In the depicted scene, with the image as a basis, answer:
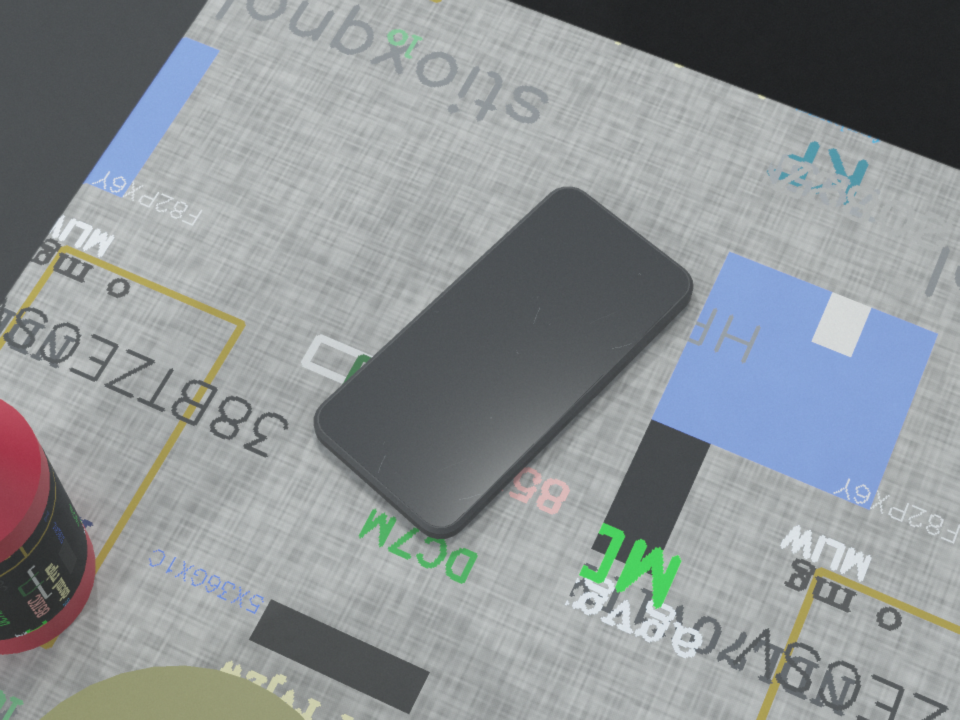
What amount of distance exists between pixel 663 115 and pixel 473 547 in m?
0.196

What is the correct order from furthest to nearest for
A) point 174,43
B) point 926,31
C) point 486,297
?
1. point 174,43
2. point 926,31
3. point 486,297

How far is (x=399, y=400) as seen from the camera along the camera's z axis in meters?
0.608

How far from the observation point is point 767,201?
0.657 metres

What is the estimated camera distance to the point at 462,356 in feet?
2.021

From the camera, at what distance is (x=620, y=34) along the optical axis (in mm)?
1109

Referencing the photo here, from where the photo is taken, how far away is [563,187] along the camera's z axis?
2.133 feet

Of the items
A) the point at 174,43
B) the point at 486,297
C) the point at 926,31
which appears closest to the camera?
the point at 486,297

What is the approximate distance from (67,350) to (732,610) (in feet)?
0.841

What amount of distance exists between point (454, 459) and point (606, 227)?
11.0 centimetres

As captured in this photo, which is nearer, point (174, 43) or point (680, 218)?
point (680, 218)

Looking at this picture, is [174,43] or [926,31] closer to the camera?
[926,31]

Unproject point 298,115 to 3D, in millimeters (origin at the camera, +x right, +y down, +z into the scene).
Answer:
(-71, -96, 673)

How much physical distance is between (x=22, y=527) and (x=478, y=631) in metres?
0.158

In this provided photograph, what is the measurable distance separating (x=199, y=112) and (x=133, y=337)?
102mm

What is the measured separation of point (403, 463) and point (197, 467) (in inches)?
2.89

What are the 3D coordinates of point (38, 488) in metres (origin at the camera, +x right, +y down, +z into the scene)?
(-0.131, 0.038, 0.509)

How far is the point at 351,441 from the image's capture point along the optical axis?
0.600 meters

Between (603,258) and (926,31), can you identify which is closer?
(603,258)

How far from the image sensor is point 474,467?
0.596m

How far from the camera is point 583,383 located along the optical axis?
612mm

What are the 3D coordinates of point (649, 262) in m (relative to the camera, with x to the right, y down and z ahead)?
(0.063, -0.036, 0.635)

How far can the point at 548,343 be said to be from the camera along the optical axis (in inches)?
24.36
